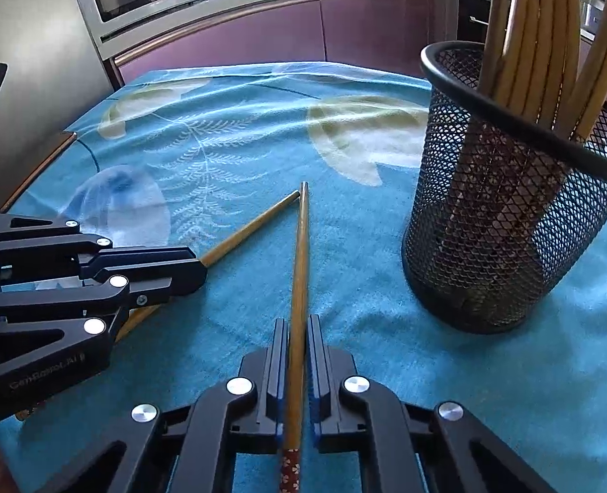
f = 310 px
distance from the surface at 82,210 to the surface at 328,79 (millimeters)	259
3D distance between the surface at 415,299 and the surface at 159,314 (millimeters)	126
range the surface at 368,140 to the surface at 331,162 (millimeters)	38
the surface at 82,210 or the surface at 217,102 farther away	surface at 217,102
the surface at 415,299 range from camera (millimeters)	132
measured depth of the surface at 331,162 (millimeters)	198
